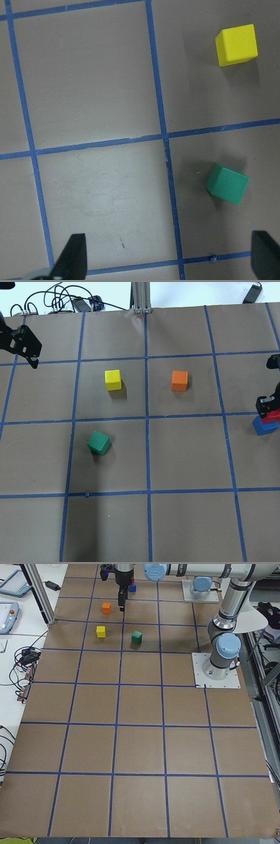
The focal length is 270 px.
- measured depth of pixel <263, 262> (mm): 128
- depth reading for pixel <71, 130> (mm): 486
- the green cube at <227, 184> depth (from camera) (mm): 445
- viewer distance to pixel <265, 53> (mm): 462
